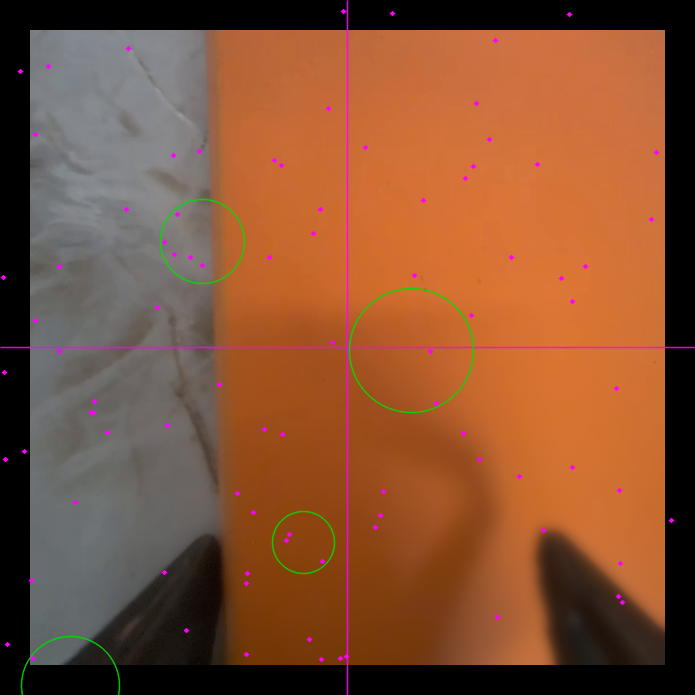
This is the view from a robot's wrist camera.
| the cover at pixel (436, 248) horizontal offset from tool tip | 18 mm to the right |
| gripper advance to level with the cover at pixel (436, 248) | 54 mm |
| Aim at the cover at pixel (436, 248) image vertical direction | up |
